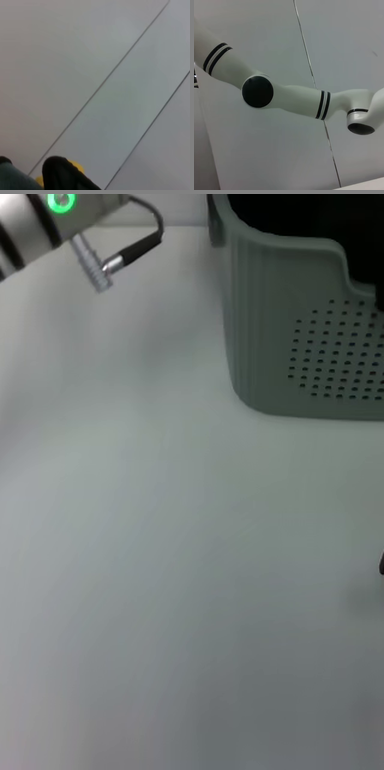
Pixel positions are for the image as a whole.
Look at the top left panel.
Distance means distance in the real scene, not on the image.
Q: Based on this photo, what's the distance between the point at [104, 22] and the point at [43, 59]?
A: about 11.2 centimeters
Q: Tell me whether the point at [104, 22] is closer to the camera than the point at [60, 12].
A: no
Q: Find out if the point at [34, 63] is farther than 19 centimeters from the camera
A: yes
Q: depth from camera for the point at [158, 99]
A: about 69.3 centimeters
Q: Length of the straight line joining the point at [60, 12] and the point at [8, 76]?
A: about 9.2 centimeters
